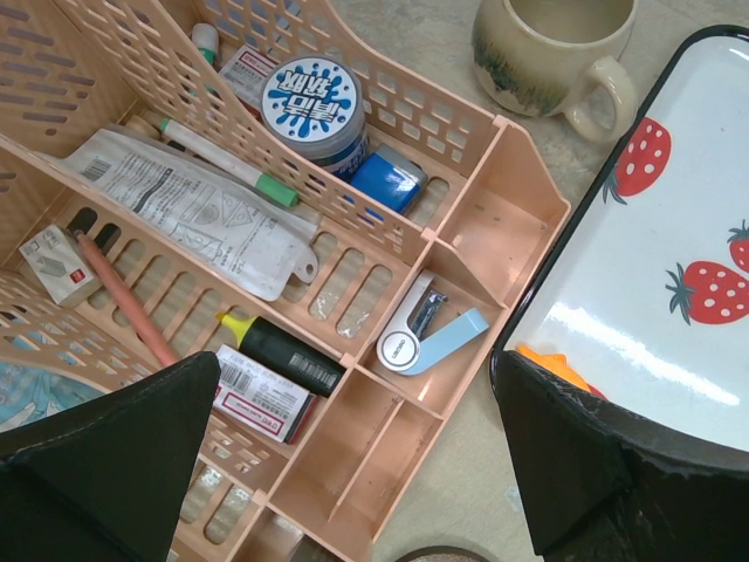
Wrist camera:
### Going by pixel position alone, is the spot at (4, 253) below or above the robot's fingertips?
Above

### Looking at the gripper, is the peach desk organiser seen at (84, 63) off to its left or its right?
Left

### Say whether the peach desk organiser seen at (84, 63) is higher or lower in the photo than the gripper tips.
Higher

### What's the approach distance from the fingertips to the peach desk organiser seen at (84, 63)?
0.224 meters

